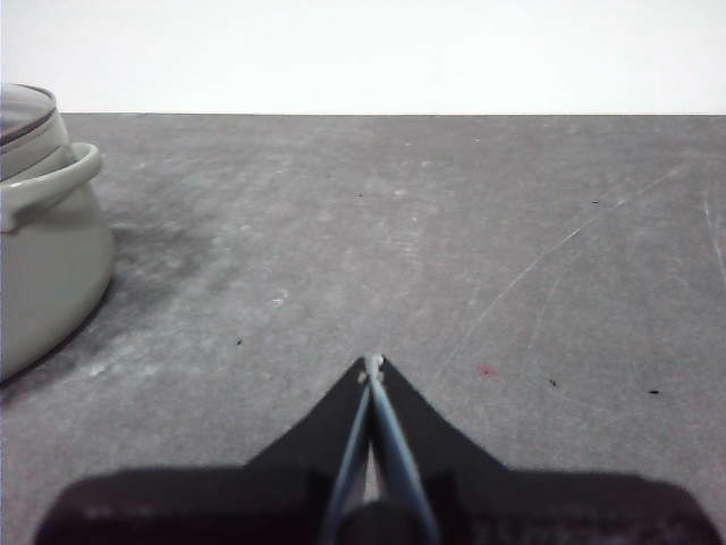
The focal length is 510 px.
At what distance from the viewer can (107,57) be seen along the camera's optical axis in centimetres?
79.6

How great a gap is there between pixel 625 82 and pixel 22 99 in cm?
66.4

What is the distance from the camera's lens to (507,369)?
0.981 feet

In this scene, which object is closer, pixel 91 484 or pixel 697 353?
pixel 91 484

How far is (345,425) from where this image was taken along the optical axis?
0.300ft

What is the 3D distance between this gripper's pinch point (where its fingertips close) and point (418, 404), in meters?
0.03

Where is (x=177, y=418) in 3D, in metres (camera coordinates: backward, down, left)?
(-0.283, 0.081, 0.107)

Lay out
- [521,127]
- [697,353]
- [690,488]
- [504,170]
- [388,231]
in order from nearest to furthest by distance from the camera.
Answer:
1. [690,488]
2. [697,353]
3. [388,231]
4. [504,170]
5. [521,127]

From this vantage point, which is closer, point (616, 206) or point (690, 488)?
point (690, 488)

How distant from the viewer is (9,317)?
0.28 meters

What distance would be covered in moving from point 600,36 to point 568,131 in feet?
0.41

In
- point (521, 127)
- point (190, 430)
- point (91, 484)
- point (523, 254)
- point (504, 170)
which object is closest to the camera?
point (91, 484)

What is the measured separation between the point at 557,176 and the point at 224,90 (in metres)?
0.53

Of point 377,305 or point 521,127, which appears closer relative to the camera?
point 377,305

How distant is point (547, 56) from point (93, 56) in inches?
26.63

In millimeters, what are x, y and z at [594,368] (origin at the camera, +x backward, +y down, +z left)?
(-296, 56, -128)

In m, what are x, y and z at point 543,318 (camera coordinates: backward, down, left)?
(-0.336, 0.031, -0.113)

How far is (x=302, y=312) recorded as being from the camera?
0.36 meters

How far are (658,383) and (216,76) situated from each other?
0.73 meters

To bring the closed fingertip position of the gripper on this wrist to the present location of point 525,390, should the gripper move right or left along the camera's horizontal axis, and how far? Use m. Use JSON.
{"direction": "right", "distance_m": 0.086}

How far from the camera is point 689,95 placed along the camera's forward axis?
0.66 meters

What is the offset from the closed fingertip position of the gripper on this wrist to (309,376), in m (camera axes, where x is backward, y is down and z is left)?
(-0.170, 0.037, 0.037)

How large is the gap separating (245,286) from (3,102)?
8.24 inches

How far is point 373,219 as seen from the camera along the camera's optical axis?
469 millimetres

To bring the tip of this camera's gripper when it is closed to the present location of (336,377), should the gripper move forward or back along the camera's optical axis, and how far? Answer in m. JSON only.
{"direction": "forward", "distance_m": 0.168}

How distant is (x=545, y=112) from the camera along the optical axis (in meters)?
0.71

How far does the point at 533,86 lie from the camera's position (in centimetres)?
69.5
